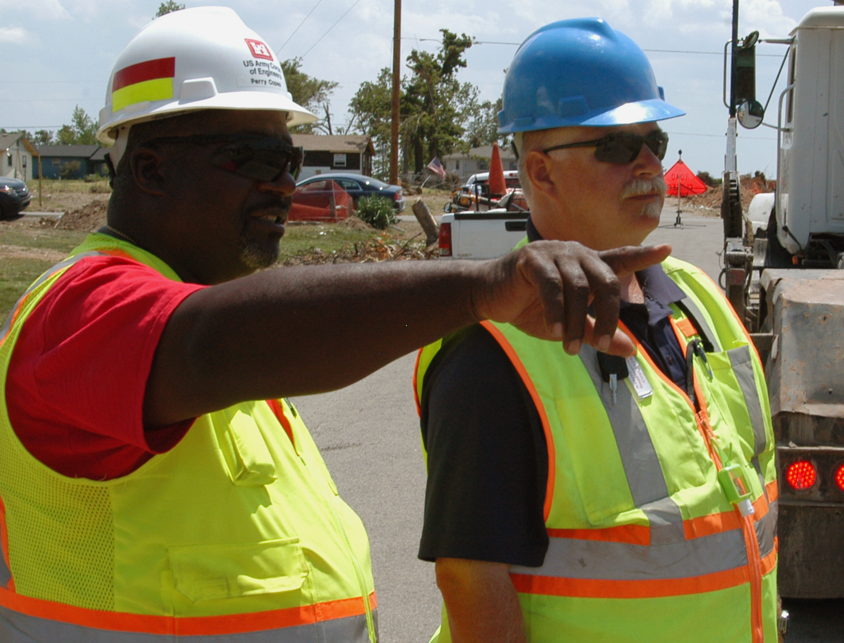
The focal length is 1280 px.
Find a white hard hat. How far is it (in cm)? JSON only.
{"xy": [195, 71], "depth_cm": 168.0}
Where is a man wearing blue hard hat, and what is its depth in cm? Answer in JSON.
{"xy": [593, 423], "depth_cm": 160.2}
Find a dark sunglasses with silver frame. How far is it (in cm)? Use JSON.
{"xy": [247, 154], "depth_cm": 166.3}
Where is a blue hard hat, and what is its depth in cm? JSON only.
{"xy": [580, 80], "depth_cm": 184.4}
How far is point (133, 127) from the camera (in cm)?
168.6
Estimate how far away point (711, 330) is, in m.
1.821
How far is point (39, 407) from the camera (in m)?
1.362
